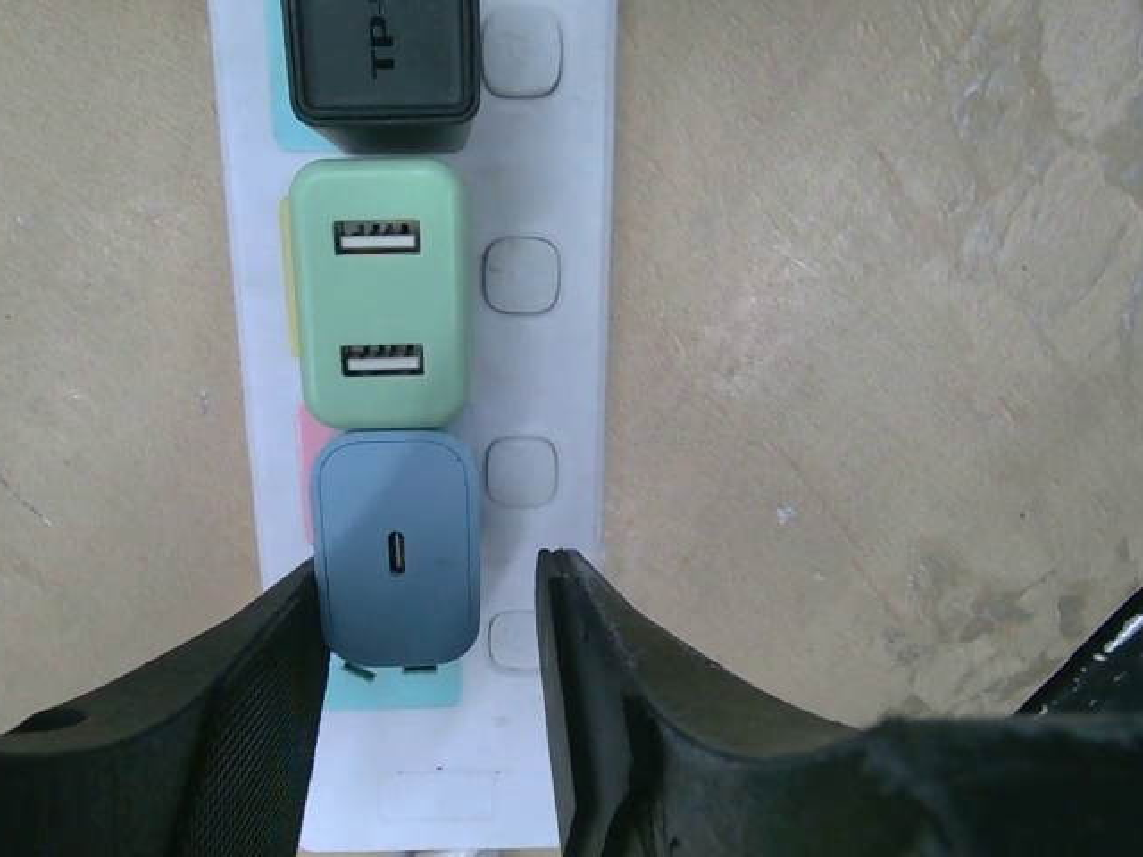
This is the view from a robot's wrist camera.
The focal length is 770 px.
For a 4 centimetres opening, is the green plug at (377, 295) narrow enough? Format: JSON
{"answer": true}
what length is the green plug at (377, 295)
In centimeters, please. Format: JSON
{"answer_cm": 4.0}
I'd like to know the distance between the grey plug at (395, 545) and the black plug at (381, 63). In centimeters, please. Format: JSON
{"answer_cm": 7.5}
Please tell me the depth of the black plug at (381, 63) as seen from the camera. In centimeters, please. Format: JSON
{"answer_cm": 11.4}
